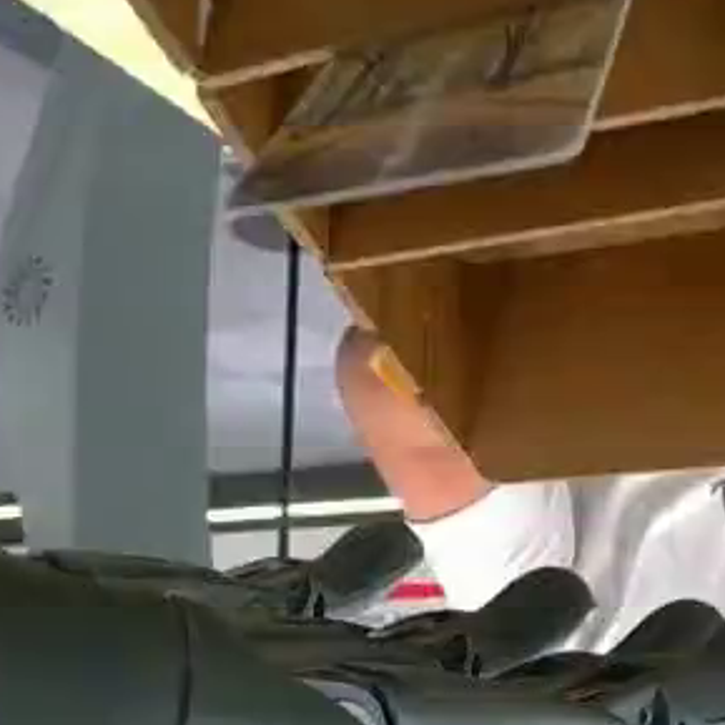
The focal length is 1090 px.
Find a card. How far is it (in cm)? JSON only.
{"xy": [445, 99], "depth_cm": 15.8}
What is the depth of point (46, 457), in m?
1.260
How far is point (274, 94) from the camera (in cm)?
21.2
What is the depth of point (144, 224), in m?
1.375
